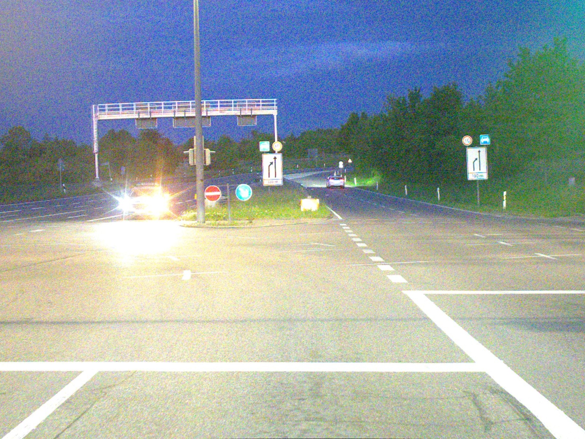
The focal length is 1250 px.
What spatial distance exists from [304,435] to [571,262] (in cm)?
1856

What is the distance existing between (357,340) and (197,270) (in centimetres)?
1102

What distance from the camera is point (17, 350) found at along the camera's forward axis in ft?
38.7

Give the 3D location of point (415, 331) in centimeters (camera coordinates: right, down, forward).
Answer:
(134, 121, 1354)

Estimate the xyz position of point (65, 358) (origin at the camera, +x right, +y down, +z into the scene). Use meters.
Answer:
(-2.05, 1.25, 11.39)

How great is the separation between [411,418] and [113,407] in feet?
6.80

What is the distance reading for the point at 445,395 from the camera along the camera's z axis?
9.32m

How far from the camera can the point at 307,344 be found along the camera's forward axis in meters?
12.3

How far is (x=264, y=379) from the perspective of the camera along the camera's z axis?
10.1 meters

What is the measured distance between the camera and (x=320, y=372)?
34.6 ft

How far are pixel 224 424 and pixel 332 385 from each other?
174 centimetres

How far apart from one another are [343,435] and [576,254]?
21.3 meters

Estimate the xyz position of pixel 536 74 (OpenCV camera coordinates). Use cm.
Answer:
(1463, -863, 7476)

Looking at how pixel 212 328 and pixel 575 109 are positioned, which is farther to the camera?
pixel 575 109

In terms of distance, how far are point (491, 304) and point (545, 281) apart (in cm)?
427

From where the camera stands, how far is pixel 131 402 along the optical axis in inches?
357

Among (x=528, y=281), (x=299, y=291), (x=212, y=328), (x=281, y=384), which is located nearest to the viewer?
(x=281, y=384)

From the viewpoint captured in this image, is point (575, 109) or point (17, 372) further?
point (575, 109)

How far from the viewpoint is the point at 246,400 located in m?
9.09

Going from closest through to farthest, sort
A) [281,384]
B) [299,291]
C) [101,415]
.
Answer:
[101,415] → [281,384] → [299,291]

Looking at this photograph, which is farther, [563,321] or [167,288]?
[167,288]

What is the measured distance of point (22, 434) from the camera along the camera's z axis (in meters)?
7.89

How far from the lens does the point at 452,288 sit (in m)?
19.2
